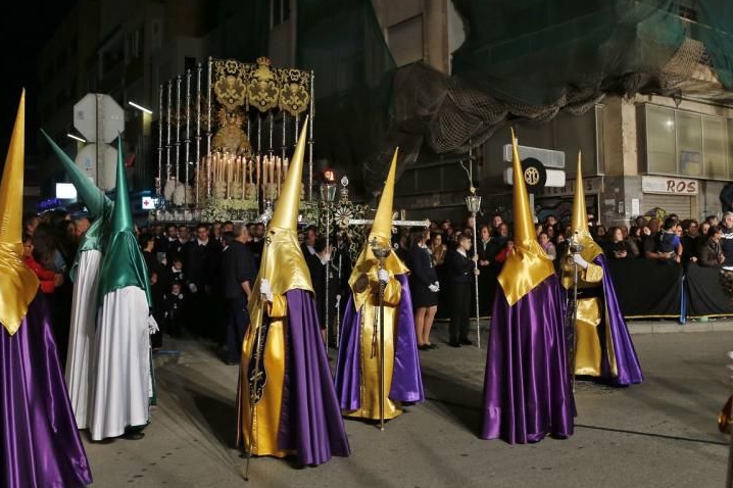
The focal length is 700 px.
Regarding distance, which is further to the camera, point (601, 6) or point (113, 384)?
point (601, 6)

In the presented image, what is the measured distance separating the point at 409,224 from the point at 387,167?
822cm

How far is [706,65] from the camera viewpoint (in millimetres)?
16337

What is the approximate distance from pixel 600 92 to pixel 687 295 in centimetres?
568

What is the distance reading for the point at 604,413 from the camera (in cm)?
687

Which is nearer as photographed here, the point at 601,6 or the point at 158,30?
the point at 601,6

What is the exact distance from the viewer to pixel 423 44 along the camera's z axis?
857 inches

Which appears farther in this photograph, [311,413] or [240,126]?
[240,126]

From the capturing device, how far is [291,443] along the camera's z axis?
551 centimetres

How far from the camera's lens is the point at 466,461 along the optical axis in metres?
5.44

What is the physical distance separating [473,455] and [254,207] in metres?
13.3

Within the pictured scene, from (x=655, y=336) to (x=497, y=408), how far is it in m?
6.85

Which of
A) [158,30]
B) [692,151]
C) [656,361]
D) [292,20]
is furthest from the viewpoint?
[158,30]

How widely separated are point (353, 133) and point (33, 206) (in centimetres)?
4087

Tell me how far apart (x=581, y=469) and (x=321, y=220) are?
7374 mm

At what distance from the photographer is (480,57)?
62.8 ft

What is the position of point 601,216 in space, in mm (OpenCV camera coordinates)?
(6258, -725, 18530)

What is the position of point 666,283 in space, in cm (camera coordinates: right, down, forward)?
(533, 69, 1244)

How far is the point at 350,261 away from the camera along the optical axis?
12.3 m

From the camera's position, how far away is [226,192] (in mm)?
18487

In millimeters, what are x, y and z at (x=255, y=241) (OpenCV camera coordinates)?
(-2370, -60, 14954)

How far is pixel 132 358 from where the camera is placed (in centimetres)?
627

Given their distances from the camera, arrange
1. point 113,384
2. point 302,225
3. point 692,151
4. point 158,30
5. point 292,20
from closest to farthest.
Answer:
point 113,384
point 302,225
point 692,151
point 292,20
point 158,30
